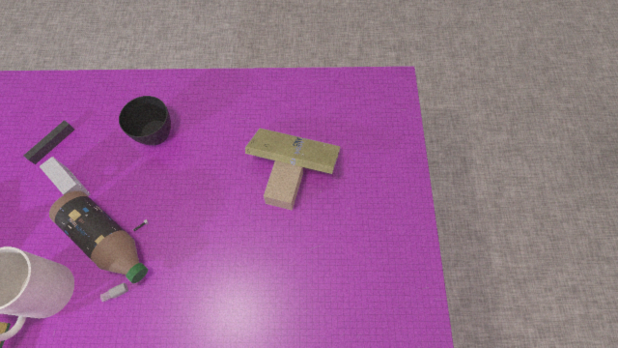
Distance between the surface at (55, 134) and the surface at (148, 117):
0.166 metres
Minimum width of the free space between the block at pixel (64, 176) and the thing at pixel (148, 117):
0.113 metres
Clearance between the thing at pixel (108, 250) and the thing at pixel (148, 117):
0.118 metres
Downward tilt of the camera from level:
66°
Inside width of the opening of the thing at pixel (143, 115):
0.082 metres
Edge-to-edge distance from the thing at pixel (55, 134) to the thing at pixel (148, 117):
0.116 metres
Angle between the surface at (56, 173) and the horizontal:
0°
